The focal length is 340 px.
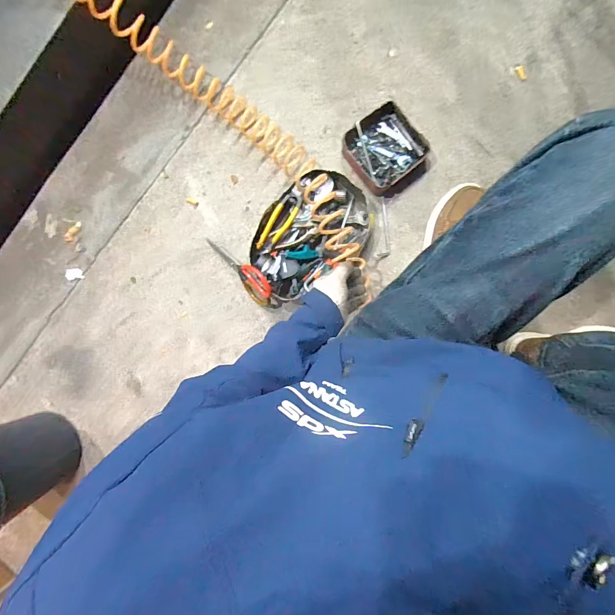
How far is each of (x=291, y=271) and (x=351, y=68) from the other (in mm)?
501

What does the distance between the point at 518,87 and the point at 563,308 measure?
0.52 metres

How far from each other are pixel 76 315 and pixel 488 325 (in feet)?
3.18

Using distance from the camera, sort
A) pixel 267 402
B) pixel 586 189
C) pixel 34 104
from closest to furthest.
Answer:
pixel 267 402 → pixel 586 189 → pixel 34 104

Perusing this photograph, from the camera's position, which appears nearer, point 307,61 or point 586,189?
point 586,189

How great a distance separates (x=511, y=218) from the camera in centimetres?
35.5

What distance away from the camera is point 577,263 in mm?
347

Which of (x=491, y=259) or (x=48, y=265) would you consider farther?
(x=48, y=265)

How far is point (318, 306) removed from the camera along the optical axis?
54.6 centimetres

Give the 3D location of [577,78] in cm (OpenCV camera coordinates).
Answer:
(61.2, -51.9, 77.4)

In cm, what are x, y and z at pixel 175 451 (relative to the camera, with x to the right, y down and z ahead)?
(-7.8, 8.5, 20.1)

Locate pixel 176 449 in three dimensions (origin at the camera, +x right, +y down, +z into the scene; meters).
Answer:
(-0.078, 0.084, 0.202)

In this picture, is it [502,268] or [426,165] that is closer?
[502,268]

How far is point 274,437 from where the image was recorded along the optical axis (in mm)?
213

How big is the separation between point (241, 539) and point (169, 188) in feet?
2.83

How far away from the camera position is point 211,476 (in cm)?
19.1

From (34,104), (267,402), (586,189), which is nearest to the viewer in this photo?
(267,402)

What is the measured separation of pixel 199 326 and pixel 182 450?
707 mm

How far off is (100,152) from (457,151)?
2.899 ft

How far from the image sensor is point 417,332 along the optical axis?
1.287ft

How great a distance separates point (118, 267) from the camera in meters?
0.88

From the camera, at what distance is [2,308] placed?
90.4 centimetres

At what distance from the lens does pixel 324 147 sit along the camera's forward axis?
830 mm
